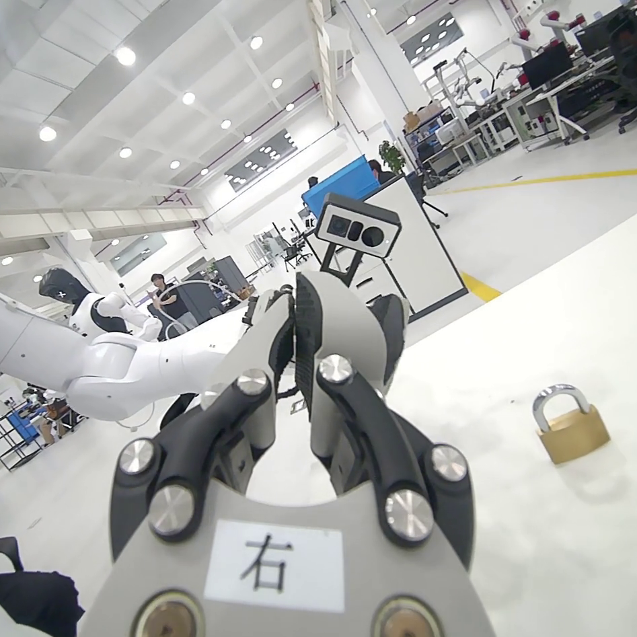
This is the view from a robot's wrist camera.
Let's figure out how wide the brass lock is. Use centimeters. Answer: 4.5 centimeters
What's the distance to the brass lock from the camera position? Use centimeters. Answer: 22.1 centimeters
